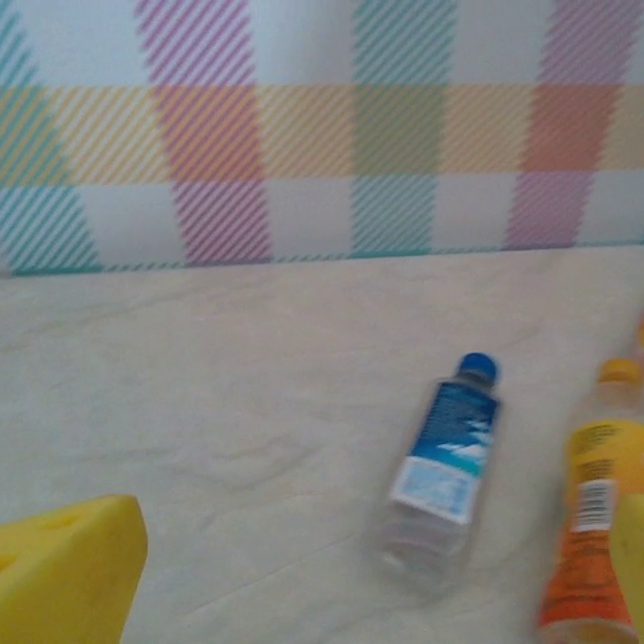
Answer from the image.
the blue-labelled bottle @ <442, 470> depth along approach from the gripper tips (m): 0.154
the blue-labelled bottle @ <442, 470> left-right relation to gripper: right
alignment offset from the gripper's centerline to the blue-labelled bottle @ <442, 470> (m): right: 0.037 and down: 0.125
